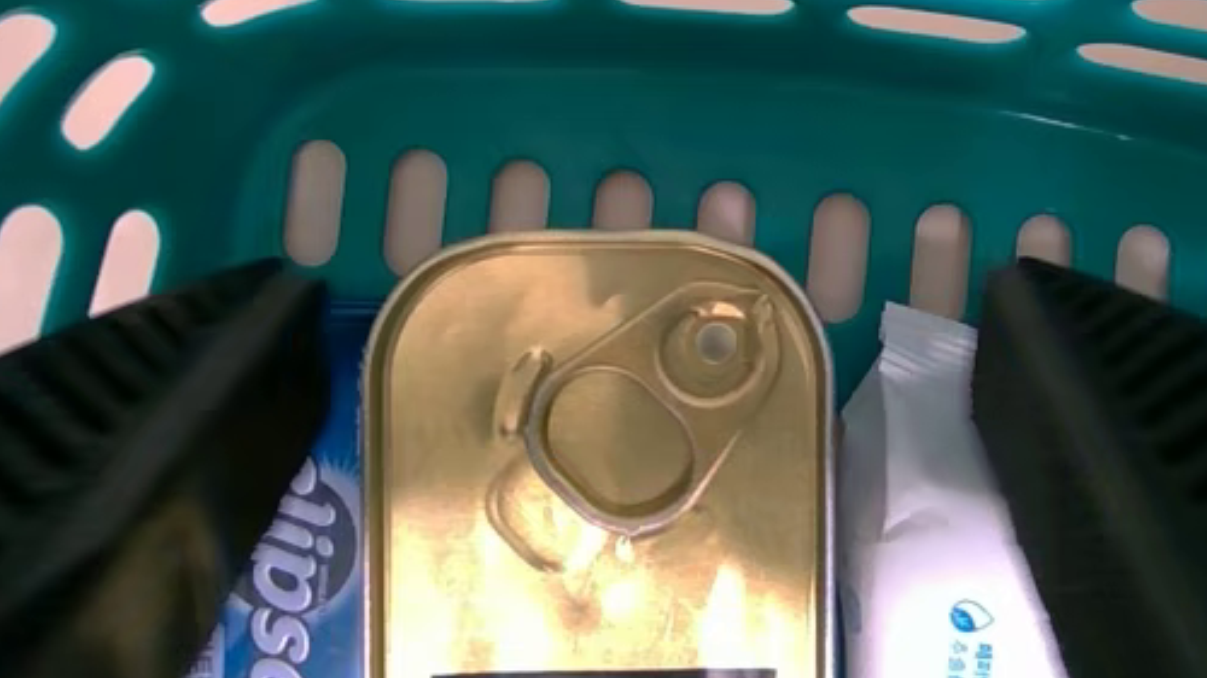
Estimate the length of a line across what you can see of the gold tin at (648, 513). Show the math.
Real size ≈ 5.7 cm
Edges: (365, 513), (831, 513)
Size in the image = 831 − 365 = 466 px
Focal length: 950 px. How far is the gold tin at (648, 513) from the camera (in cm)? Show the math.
Distance = focal length × real size / size in the image = 950 × 5.7 / 466 = 11.6 cm
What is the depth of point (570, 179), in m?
0.165
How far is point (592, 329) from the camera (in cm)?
11.5
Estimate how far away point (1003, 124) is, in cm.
16.5
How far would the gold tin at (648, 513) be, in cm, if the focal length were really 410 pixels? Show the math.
Distance = focal length × real size / size in the image = 410 × 5.7 / 466 = 5.0 cm
